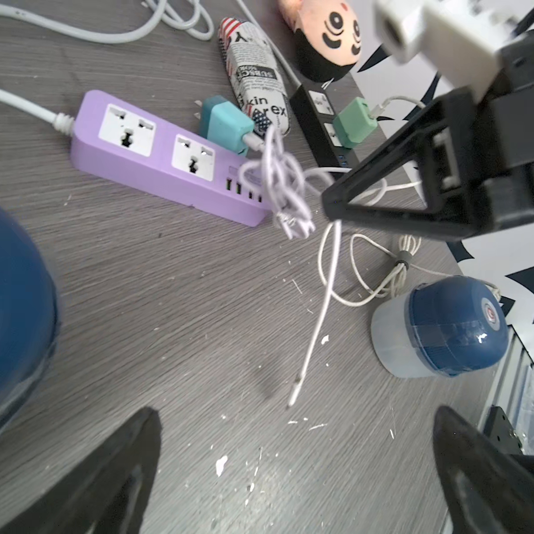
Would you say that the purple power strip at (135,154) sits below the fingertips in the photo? no
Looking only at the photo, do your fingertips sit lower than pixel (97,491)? no
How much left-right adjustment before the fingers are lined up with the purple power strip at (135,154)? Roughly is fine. left by 112 millimetres
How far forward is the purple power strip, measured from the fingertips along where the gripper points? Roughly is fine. about 163 millimetres
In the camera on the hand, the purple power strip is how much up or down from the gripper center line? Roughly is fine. up by 52 millimetres
